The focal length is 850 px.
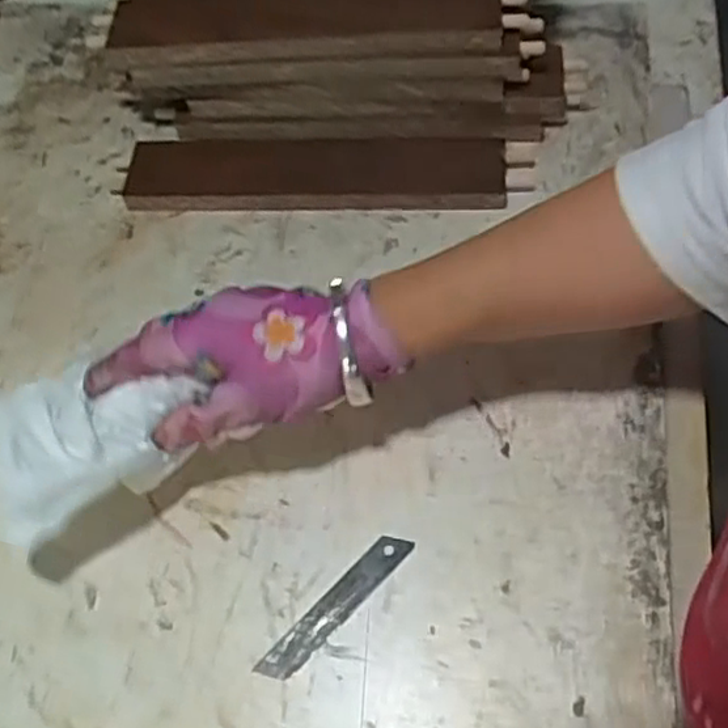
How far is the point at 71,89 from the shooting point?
668 mm

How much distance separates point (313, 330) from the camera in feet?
1.373

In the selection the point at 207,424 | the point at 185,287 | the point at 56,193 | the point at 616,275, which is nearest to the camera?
the point at 616,275

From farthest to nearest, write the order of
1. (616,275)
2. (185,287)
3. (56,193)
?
(56,193) → (185,287) → (616,275)

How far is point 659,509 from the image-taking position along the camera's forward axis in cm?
45.2

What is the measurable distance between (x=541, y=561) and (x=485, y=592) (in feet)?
0.111

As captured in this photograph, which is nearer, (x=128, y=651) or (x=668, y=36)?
(x=128, y=651)

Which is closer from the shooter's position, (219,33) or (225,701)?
(225,701)

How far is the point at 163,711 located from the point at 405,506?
0.533ft

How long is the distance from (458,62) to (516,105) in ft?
0.163

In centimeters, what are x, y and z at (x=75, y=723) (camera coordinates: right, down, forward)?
(-14.6, 18.2, 42.7)

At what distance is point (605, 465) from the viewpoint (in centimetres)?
46.7

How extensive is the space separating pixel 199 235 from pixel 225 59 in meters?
0.114

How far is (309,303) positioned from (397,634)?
0.576 ft

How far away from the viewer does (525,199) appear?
568mm

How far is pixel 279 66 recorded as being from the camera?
1.831 ft

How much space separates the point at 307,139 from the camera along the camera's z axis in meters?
0.594

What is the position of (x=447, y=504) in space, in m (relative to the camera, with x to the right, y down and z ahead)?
(0.045, 0.077, 0.464)

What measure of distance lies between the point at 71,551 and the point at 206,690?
4.32 inches

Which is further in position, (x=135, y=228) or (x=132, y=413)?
(x=135, y=228)

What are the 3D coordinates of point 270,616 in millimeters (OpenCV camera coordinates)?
(-49, 133, 446)

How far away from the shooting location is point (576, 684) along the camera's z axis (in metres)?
0.414

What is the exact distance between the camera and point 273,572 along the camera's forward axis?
45.6 cm
